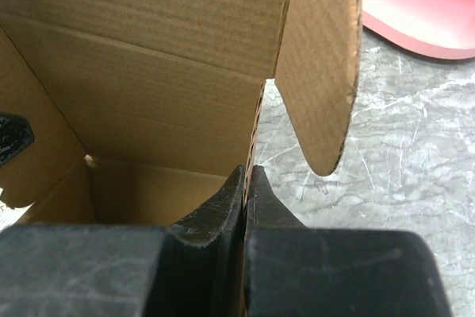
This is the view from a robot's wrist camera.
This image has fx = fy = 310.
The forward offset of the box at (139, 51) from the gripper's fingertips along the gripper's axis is 1 centimeter.
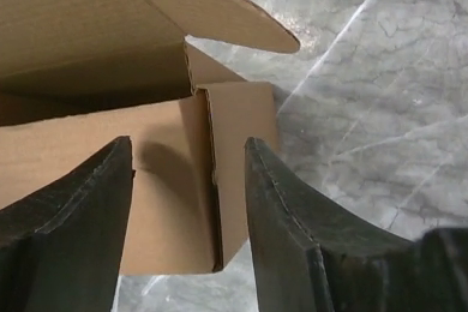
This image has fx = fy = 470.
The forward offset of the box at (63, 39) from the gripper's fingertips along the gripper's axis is 3 centimeters.
